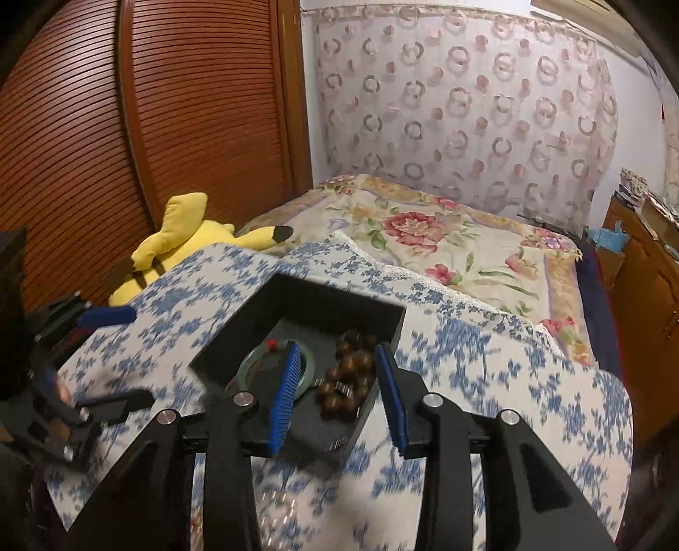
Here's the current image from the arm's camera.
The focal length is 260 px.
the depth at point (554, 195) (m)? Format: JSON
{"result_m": 1.297}
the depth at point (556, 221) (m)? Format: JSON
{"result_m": 1.380}
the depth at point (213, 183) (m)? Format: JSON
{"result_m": 0.858}
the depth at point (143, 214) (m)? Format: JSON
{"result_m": 0.671}
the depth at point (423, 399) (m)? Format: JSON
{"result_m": 0.077}
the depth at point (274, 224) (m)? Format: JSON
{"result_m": 0.933}
